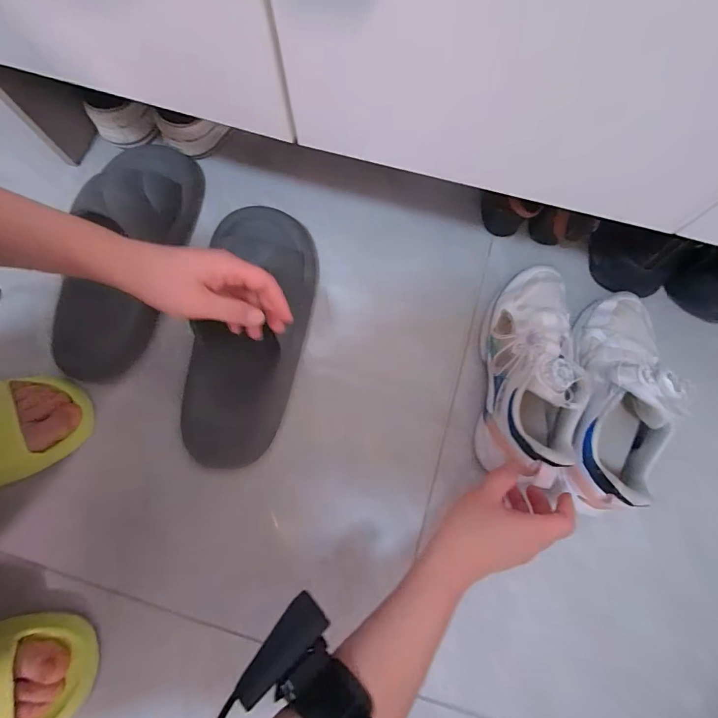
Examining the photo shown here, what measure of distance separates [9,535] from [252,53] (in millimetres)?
524

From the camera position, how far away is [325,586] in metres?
0.391

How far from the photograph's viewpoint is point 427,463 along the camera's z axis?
44.0 cm

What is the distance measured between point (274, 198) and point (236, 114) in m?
0.175

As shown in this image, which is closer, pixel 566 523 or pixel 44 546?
pixel 566 523

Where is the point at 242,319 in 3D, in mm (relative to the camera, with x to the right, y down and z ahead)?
(-101, -34, 330)

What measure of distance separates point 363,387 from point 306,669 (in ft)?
0.907

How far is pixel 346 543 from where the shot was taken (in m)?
0.416

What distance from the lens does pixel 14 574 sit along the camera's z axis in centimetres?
39.5

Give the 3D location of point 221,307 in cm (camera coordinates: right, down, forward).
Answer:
(-11.6, -4.3, 31.8)

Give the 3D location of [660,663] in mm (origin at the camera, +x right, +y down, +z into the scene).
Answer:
(295, 298, 371)

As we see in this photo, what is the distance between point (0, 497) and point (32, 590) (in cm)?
10.3

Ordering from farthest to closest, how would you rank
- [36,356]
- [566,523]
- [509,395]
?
1. [36,356]
2. [509,395]
3. [566,523]

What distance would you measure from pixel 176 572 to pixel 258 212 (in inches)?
16.49

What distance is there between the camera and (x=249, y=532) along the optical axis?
419 millimetres

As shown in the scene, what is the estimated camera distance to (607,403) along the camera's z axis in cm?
35.3

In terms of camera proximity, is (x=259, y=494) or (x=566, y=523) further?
(x=259, y=494)

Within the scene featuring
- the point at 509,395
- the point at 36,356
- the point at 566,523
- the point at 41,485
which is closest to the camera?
the point at 566,523

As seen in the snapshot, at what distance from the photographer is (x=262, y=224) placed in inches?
18.30

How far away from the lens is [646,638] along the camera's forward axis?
14.99 inches

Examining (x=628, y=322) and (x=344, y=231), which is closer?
(x=628, y=322)

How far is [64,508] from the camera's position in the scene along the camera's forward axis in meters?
0.416

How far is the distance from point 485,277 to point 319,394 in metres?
0.252
